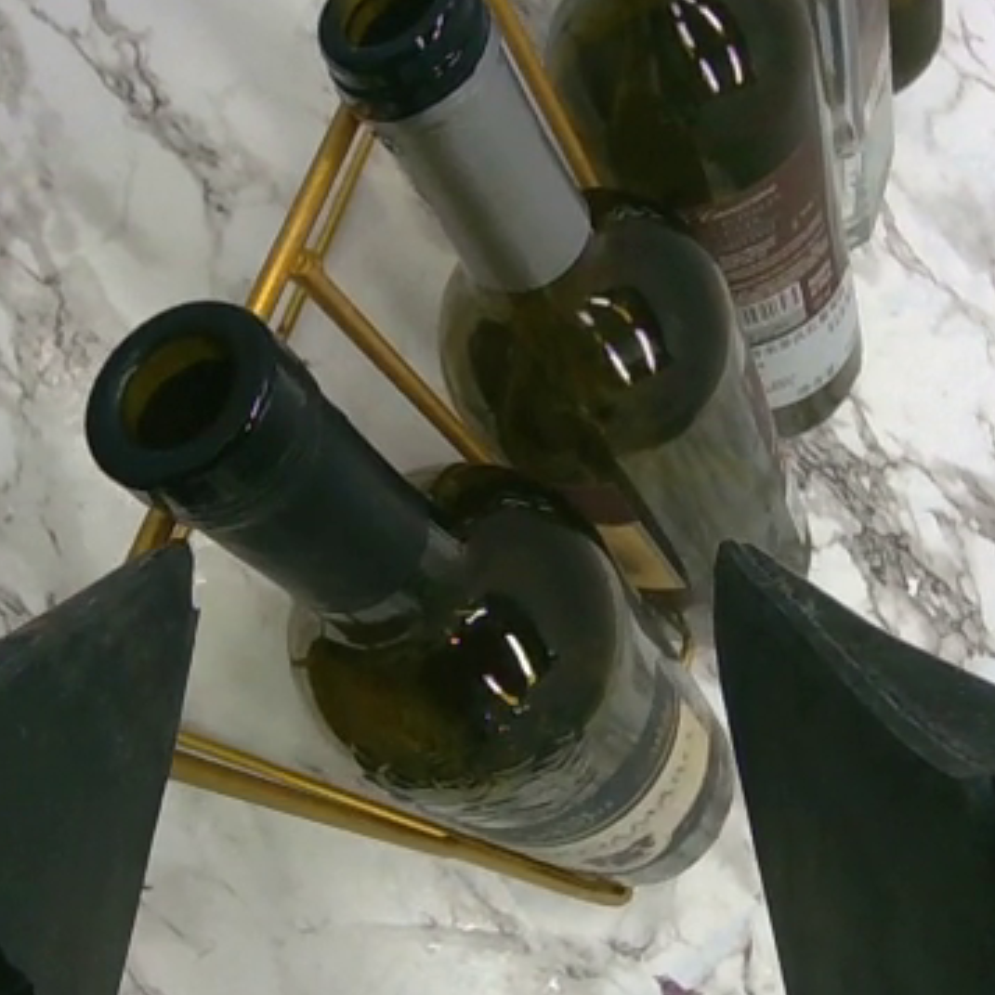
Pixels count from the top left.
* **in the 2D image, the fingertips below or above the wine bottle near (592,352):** below
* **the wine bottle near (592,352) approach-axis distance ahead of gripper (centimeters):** 8.6
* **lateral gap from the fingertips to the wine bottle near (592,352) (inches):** 1.1 to the right
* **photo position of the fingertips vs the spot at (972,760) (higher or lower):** higher
